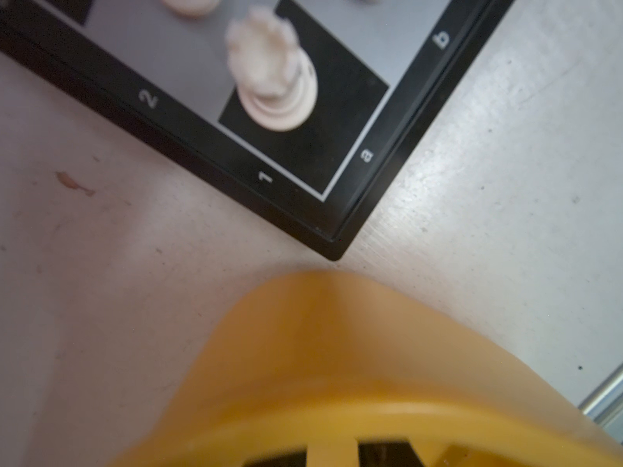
The estimated depth of point 479,88 from the camera is 8.2 cm.
The estimated depth of point 297,438 from the camera is 3.5 cm.
The estimated depth of point 44,393 from the camera is 10.8 cm.
The estimated depth of point 557,175 from the camera is 9.1 cm.
The estimated depth of point 85,295 from the camera is 9.7 cm.
The estimated depth of point 525,45 from the camera is 7.8 cm.
